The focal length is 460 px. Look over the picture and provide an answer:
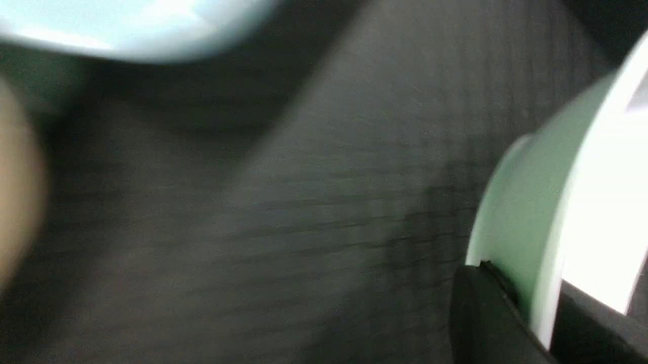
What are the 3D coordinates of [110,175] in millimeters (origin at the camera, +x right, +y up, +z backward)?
(-85, 5, -181)

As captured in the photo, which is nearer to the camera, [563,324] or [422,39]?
[563,324]

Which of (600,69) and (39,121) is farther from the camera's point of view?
(600,69)

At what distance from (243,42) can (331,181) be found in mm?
69

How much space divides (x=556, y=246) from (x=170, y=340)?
161mm

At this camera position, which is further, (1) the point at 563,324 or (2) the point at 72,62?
(2) the point at 72,62

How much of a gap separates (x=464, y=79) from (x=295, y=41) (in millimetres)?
80

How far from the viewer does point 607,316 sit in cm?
9.0

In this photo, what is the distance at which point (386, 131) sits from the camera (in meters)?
0.207

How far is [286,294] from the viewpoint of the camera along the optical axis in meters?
0.204

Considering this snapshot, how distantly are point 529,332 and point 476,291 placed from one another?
20 millimetres

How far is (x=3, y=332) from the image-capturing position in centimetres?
17.9

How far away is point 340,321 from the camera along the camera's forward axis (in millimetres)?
209

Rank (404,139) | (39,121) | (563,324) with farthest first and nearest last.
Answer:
(404,139), (39,121), (563,324)

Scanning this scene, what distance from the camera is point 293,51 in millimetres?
192

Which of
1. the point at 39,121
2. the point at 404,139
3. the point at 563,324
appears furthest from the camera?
the point at 404,139

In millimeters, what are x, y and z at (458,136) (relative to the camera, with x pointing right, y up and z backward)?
(62, 24, -215)

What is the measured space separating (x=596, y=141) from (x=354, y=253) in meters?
0.127

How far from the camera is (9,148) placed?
0.557 ft

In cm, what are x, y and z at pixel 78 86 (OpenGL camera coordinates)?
(-9.3, 3.8, -17.3)

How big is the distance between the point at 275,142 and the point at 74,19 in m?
0.087

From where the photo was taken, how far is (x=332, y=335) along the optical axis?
0.209 m

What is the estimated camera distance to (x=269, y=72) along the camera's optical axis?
19.1cm
